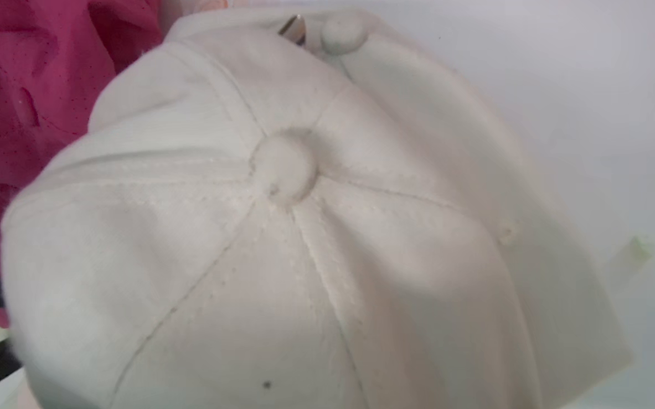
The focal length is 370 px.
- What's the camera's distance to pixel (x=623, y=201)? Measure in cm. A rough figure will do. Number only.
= 14
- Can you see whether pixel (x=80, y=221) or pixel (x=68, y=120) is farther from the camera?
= pixel (x=68, y=120)
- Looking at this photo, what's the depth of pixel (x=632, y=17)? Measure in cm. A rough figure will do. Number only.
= 15
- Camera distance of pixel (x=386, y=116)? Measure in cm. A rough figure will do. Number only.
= 10
